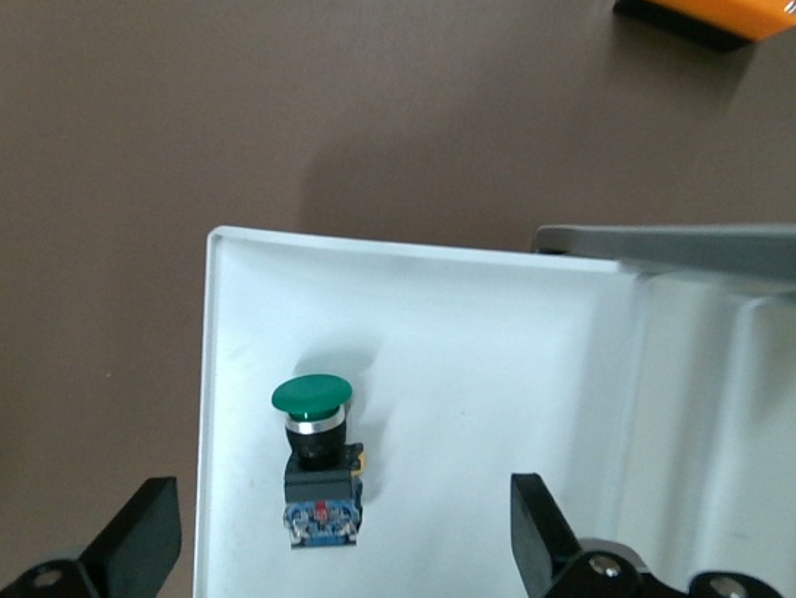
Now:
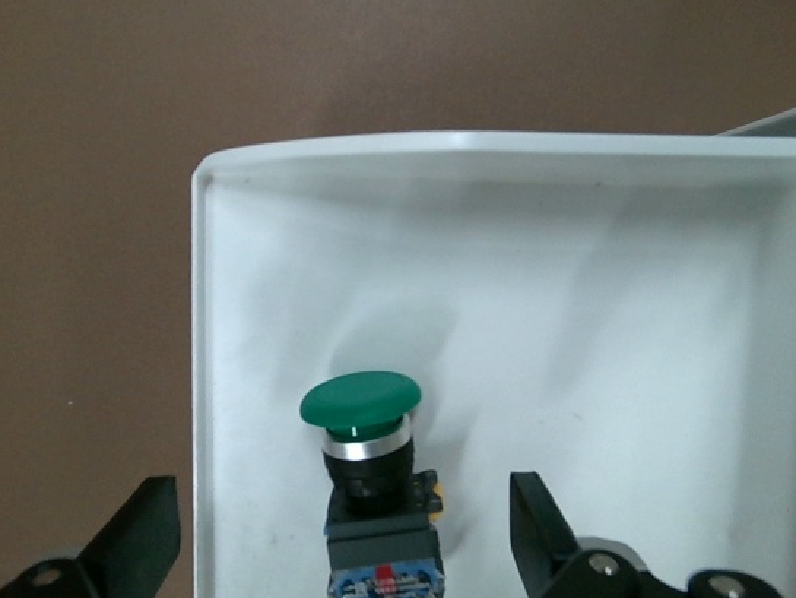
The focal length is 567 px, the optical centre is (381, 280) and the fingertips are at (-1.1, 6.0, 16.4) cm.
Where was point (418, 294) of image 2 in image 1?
[358, 324]
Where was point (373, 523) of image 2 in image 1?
[314, 474]
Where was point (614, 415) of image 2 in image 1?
[489, 414]
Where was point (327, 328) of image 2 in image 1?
[295, 342]
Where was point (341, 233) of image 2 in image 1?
[309, 280]
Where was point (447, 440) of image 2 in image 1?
[373, 424]
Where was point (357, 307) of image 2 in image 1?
[317, 330]
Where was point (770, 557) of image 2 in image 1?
[601, 516]
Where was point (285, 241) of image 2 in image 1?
[271, 282]
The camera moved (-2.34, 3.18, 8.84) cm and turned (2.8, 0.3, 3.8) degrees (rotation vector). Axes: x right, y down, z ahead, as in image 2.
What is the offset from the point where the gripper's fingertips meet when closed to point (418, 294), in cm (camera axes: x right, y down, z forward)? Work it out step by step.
In image 1: (358, 324)
Lens distortion: small
Without the rotation = (358, 324) rotated by (-2.8, -0.3, -3.8) degrees = (359, 354)
Parallax in y = 354 - 294 = 60 px
Pixels from centre = 354 - 280 = 74 px
Depth = (focal length * move down - pixels from centre * move ahead) / parallax = (567 * 3.18 - 74 * 8.84) / 60 = (1803.06 - 654.16) / 60 = 1148.9 / 60 = 19.1 cm
Right of the camera = (x - centre x) * depth / focal length = (418 - 381) * 19.1 / 567 = 1.2 cm
Down from the camera = (y - centre y) * depth / focal length = (294 - 280) * 19.1 / 567 = 0.5 cm
From the fingertips = (right, down, depth) - fingertips = (1.2, 0.5, 19.1) - (-1.1, 6.0, 16.4) = (2.3, -5.5, 2.7) cm
Between the fingers? no
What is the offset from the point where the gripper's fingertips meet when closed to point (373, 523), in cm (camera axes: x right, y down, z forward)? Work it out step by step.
In image 1: (314, 474)
Lens distortion: small
Without the rotation = (314, 474) rotated by (-2.8, -0.3, -3.8) degrees = (324, 510)
Parallax in x = 324 - 373 = -49 px
Pixels from centre = 324 - 381 = -57 px
Depth = (focal length * move right - pixels from centre * move ahead) / parallax = (567 * (-2.34) - (-57) * 8.84) / (-49) = (-1326.78 - (-503.88)) / (-49) = -822.9 / (-49) = 16.8 cm
Right of the camera = (x - centre x) * depth / focal length = (373 - 381) * 16.8 / 567 = -0.2 cm
Down from the camera = (y - centre y) * depth / focal length = (523 - 280) * 16.8 / 567 = 7.2 cm
From the fingertips = (right, down, depth) - fingertips = (-0.2, 7.2, 16.8) - (-1.1, 6.0, 16.4) = (0.9, 1.2, 0.4) cm
Between the fingers? maybe
